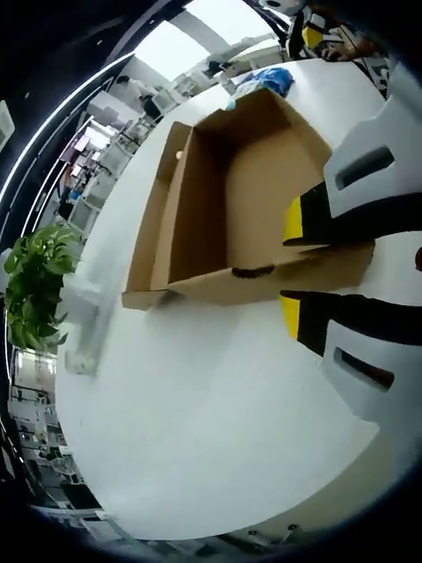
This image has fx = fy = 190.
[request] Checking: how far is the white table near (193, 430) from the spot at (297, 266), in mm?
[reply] It's about 233 millimetres.
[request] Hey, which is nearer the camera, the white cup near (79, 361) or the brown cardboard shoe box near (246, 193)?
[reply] The nearer one is the brown cardboard shoe box.
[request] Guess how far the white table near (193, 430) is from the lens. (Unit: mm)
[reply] Approximately 179 millimetres.
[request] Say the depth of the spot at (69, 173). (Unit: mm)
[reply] About 4294 millimetres.
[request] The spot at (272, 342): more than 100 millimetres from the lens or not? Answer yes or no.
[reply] Yes
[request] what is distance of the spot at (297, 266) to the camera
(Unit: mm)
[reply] Roughly 95 millimetres from the viewpoint.
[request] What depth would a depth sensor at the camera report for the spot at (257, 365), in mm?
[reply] 167 millimetres from the camera.
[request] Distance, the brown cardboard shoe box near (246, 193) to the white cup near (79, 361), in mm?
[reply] ~529 millimetres
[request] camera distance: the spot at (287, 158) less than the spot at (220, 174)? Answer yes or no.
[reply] Yes
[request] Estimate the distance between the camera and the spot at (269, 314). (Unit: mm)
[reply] Close to 177 millimetres.
